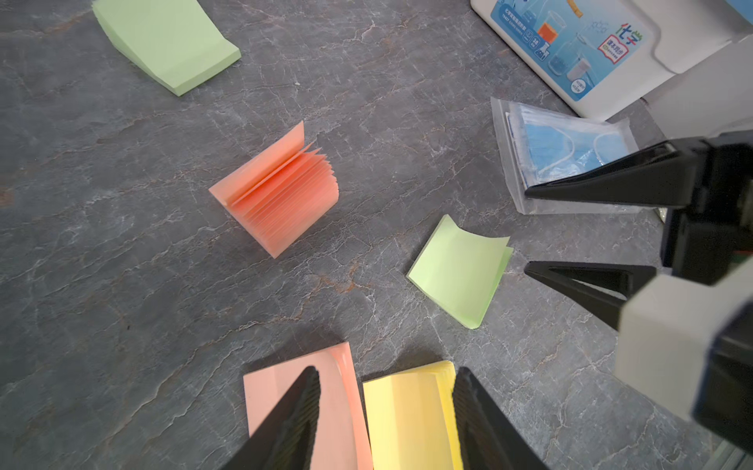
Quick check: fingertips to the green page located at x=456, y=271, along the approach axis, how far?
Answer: The green page located at x=456, y=271: 5.9 inches.
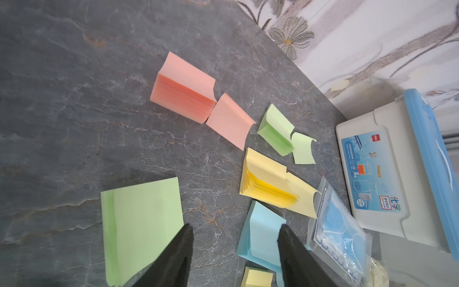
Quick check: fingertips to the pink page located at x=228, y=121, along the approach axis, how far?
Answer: The pink page located at x=228, y=121: 7.3 inches.
